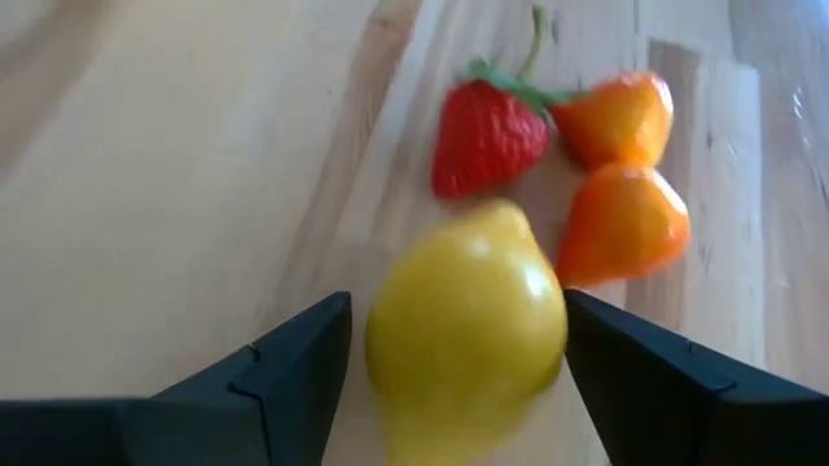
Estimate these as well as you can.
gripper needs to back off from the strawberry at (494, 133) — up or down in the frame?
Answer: Down.
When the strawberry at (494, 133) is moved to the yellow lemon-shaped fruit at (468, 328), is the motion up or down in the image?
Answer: Down.
